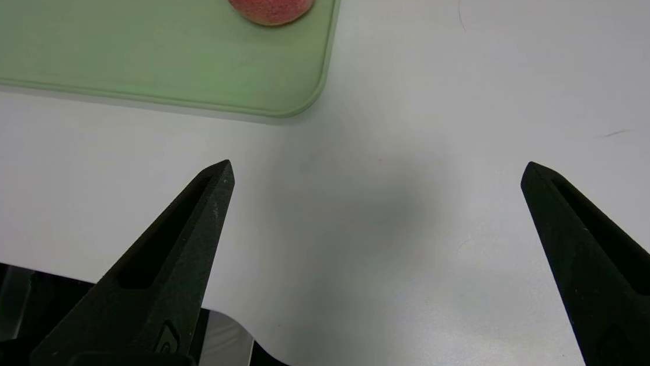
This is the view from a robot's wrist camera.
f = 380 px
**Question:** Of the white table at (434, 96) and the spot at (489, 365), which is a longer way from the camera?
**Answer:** white table at (434, 96)

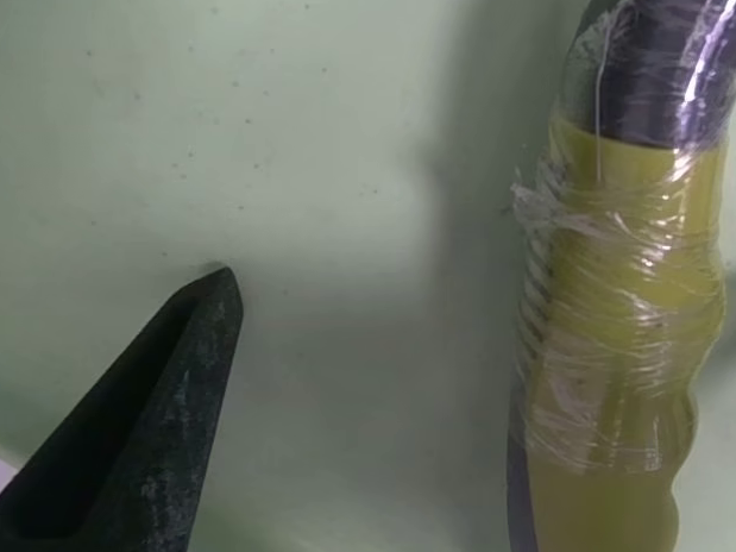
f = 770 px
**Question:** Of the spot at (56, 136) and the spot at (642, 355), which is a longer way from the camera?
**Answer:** spot at (56, 136)

